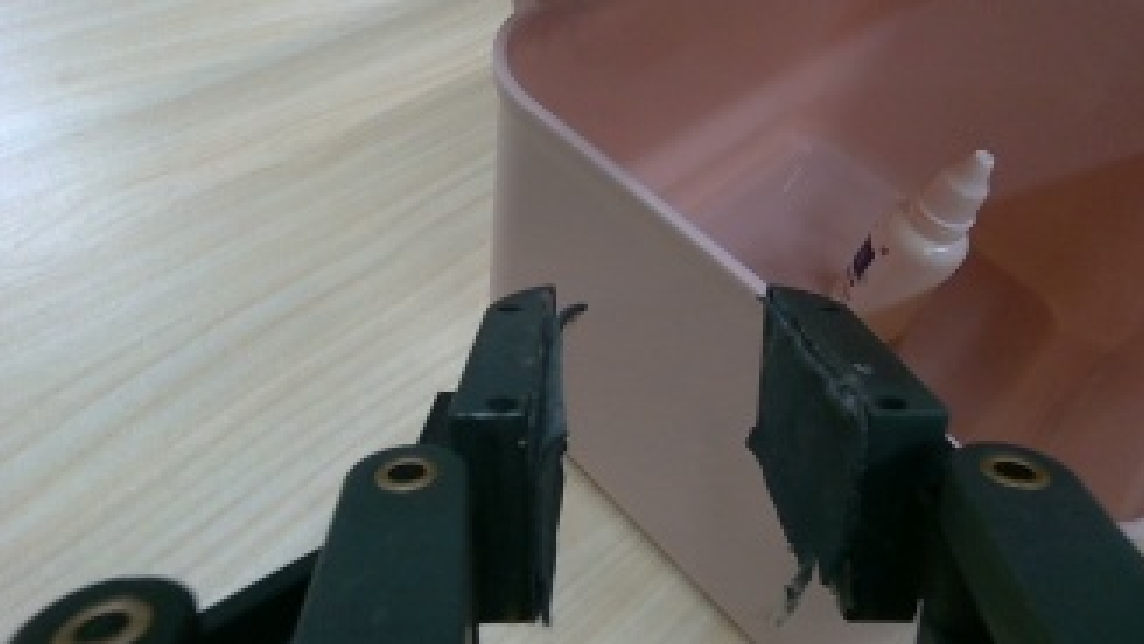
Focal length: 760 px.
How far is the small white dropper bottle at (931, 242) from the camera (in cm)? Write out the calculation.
Real size ≈ 2.8 cm
Endpoints: (894, 209), (957, 265)
Apparent size = sqrt((957 - 894)^2 + (265 - 209)^2) = 84 px
Distance = focal length * real size / apparent size = 760 * 2.8 / 84 = 25.3 cm
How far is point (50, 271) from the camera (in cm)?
25.5
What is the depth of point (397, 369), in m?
0.254
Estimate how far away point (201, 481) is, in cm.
22.2
